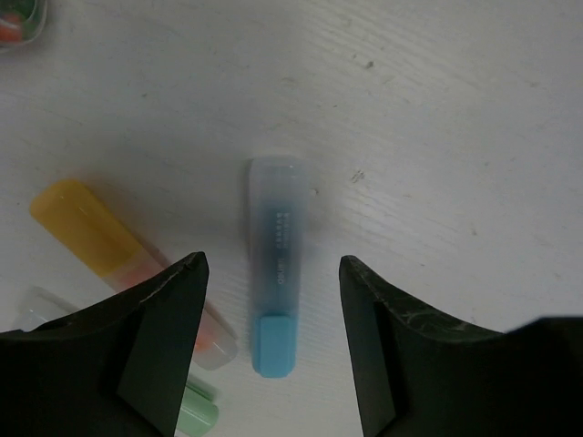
Reading the photo left to right like a line of English text, do you come to the orange highlighter at (66,208) after or before the photo's centre? Answer: before
If the orange highlighter at (66,208) were turned to face away from the blue highlighter at (278,177), which way would it face in the image, left or right? Answer: left
